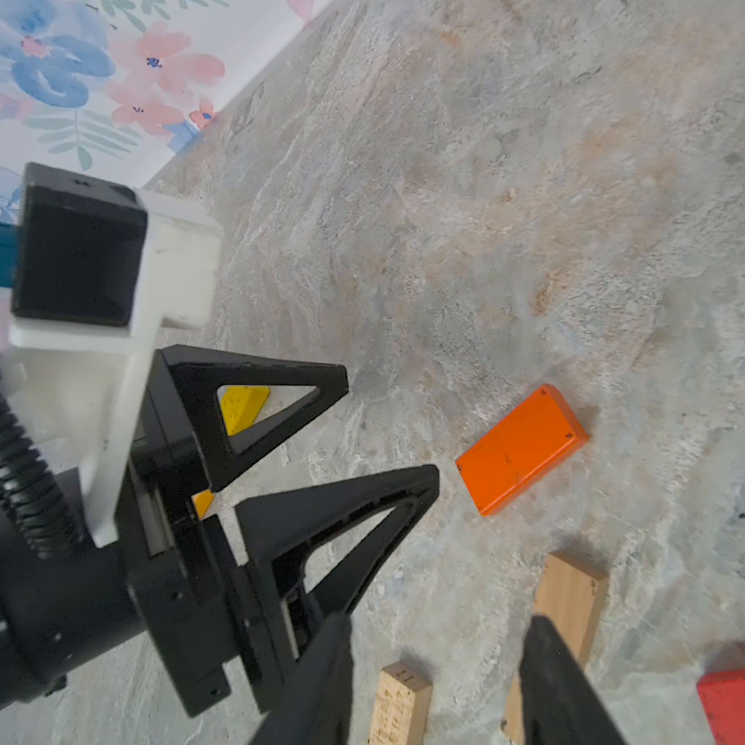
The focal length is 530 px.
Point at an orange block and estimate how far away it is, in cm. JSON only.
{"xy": [539, 431], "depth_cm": 24.1}
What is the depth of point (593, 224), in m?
0.26
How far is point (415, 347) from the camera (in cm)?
31.6
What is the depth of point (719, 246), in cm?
22.2
